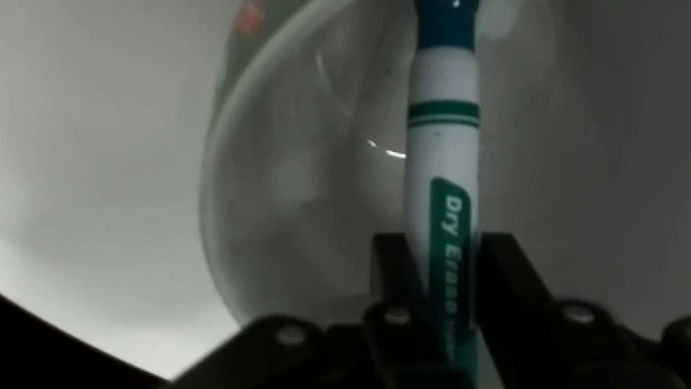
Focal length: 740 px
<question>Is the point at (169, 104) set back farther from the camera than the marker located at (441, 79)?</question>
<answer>yes</answer>
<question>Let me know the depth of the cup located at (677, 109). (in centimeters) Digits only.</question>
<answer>17.7</answer>
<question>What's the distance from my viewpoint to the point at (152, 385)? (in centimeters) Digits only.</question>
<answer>77.7</answer>
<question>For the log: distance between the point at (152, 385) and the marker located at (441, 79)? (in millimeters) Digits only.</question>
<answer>684</answer>
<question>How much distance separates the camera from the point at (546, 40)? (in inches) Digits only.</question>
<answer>8.6</answer>
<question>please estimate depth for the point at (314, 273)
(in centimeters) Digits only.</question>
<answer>19.8</answer>
